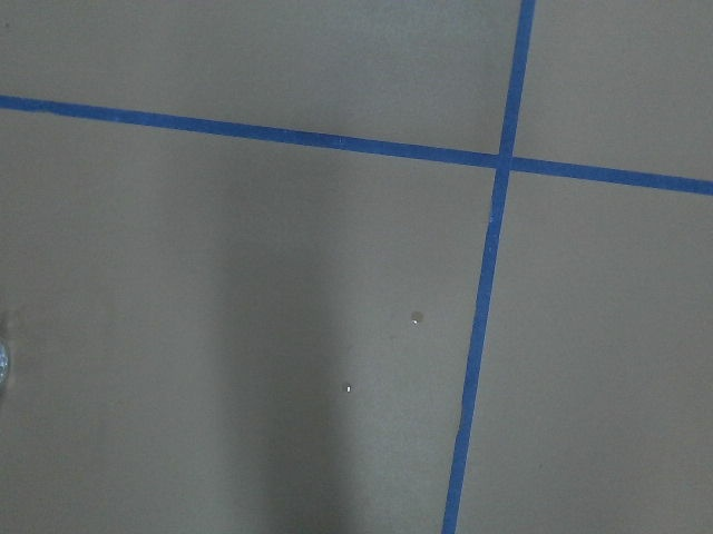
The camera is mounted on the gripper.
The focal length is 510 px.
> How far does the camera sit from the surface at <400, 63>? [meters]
0.375 m
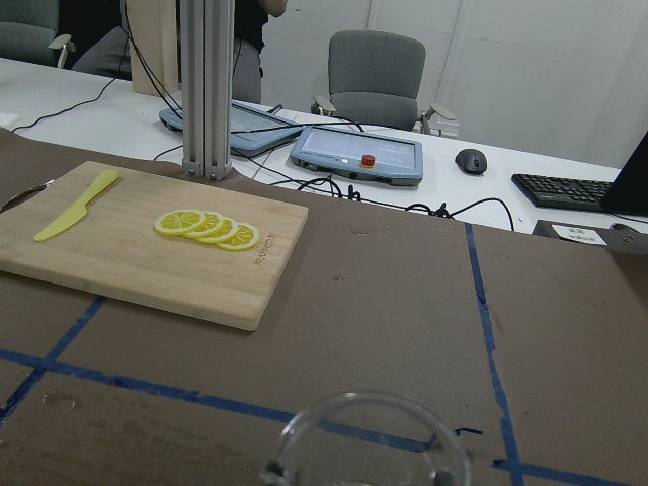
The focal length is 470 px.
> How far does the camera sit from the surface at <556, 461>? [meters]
0.382 m
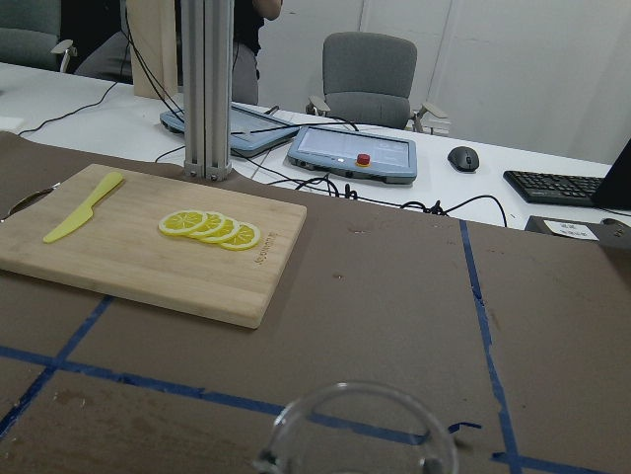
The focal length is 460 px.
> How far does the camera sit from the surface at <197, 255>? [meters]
0.520 m
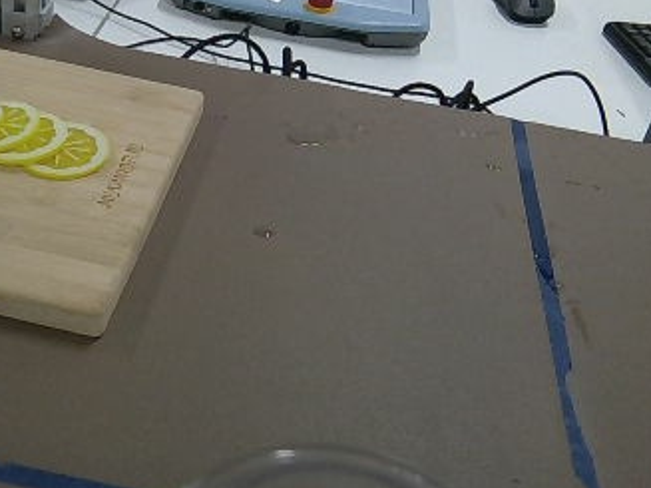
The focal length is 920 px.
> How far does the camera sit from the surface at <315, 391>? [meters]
0.461 m
